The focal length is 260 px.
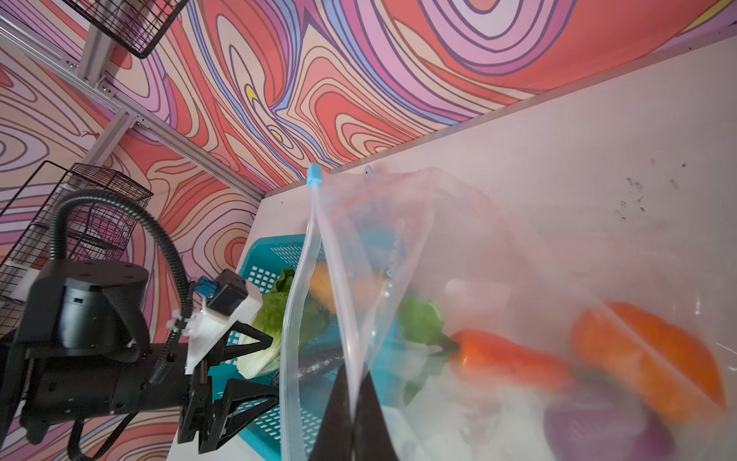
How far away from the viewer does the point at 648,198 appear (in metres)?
0.267

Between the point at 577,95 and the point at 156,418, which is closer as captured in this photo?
the point at 577,95

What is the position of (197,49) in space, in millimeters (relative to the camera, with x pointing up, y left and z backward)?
(323, 298, -493)

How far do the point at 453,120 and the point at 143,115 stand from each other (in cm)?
74.3

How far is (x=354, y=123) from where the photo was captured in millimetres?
552

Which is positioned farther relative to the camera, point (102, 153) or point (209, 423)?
point (102, 153)

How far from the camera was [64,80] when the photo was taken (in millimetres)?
565

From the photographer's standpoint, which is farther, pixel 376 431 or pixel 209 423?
pixel 209 423

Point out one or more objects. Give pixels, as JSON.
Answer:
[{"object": "light-blue slider", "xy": [314, 174]}, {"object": "carrot", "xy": [514, 363]}, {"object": "zipper strip", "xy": [333, 260]}, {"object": "orange pumpkin", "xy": [646, 350]}]

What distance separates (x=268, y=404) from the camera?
0.285 meters

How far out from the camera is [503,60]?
0.388 metres

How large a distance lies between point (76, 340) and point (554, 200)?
19.43 inches

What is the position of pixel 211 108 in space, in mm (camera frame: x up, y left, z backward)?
(270, 337, -612)

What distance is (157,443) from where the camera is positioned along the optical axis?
60.7cm

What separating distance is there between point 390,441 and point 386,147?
22.53 inches

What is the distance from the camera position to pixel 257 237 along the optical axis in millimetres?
760

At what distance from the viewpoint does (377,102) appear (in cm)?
49.8

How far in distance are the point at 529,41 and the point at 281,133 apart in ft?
1.651
